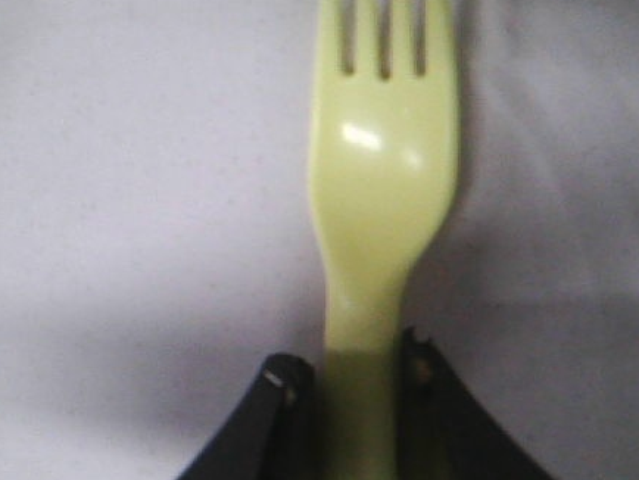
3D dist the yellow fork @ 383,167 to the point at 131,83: 1.8 in
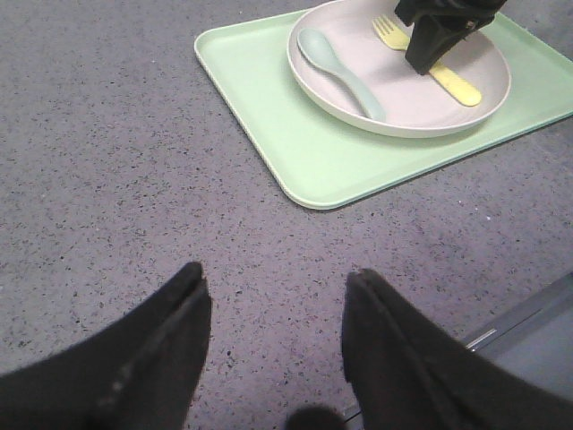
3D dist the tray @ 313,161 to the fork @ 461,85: 7.4 in
